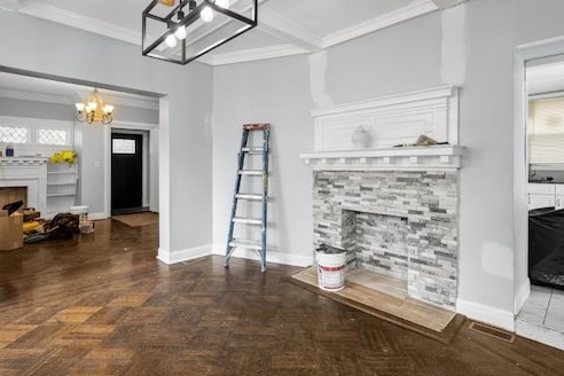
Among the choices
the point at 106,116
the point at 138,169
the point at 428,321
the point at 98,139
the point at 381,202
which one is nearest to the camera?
the point at 428,321

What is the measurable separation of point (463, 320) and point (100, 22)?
4404mm

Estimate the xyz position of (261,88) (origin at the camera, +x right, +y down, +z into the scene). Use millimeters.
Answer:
(-246, -1274, 4014)

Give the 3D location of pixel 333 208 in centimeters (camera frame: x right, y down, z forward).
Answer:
(58, 22, 351)

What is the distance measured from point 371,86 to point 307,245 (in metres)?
1.96

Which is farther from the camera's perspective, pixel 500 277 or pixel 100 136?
pixel 100 136

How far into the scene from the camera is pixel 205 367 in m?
2.01

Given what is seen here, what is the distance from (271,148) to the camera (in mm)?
4032

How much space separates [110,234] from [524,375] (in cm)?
602

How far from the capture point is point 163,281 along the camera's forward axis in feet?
11.4

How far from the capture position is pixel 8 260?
4.25 meters

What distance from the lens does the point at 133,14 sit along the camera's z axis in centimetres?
316

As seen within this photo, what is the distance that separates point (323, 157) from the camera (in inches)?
134

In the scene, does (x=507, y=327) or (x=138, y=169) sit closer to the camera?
(x=507, y=327)

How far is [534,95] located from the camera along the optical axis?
5.36m

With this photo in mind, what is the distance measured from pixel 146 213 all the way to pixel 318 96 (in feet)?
20.3

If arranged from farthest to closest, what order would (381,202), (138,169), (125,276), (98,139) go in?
(138,169), (98,139), (125,276), (381,202)

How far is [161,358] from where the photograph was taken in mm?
2110

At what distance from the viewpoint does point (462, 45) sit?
250cm

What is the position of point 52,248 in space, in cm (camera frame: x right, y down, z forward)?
(-341, 89, 491)

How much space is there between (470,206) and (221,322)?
7.27 feet

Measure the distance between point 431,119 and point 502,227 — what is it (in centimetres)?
104

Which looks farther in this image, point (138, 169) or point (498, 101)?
point (138, 169)
